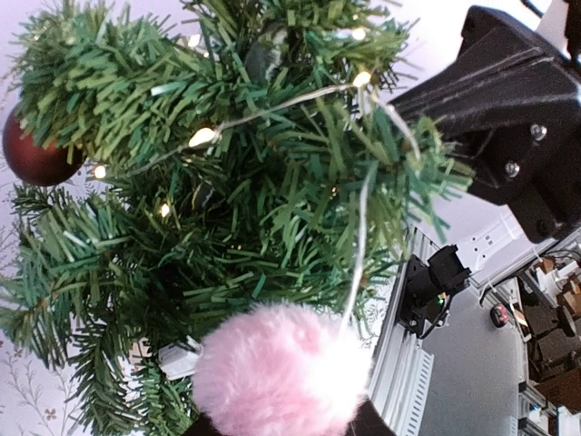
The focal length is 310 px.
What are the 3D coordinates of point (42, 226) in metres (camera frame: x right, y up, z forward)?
(-0.092, -0.005, 0.091)

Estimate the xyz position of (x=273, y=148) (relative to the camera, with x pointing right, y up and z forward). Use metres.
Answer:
(-0.005, 0.022, 0.102)

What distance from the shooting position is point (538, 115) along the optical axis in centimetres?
7.3

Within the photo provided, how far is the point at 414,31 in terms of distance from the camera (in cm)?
51.8

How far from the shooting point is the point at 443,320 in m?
0.592

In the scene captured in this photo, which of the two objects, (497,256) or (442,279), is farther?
(497,256)

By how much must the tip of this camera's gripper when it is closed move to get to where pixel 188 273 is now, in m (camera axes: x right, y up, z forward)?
(-0.037, 0.030, 0.015)

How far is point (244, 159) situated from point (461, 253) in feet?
1.601

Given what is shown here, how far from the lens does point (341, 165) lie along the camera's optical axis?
0.269ft

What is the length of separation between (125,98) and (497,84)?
4.49 inches

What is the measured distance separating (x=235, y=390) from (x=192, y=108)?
0.087 metres

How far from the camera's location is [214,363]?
62 millimetres

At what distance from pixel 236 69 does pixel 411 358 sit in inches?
21.59

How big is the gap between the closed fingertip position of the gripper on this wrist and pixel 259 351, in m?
0.040

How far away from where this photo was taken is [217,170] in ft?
0.366

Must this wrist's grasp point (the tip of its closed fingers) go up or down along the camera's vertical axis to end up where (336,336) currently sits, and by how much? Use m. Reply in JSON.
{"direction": "up", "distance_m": 0.024}

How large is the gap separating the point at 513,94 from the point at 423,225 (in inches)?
29.56

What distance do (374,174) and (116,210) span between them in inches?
3.90

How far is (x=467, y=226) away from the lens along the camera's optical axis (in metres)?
0.703

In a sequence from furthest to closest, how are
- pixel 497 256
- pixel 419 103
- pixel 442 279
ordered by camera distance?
pixel 497 256, pixel 442 279, pixel 419 103

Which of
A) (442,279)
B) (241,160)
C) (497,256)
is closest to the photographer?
(241,160)

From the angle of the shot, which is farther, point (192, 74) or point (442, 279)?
point (442, 279)

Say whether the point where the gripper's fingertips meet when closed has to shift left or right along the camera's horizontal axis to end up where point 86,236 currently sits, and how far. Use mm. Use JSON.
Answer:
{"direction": "left", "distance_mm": 77}

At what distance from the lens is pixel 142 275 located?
107 millimetres

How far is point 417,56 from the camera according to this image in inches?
21.51

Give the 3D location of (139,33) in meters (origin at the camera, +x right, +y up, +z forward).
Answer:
(-0.048, 0.059, 0.081)

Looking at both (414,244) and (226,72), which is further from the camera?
(414,244)
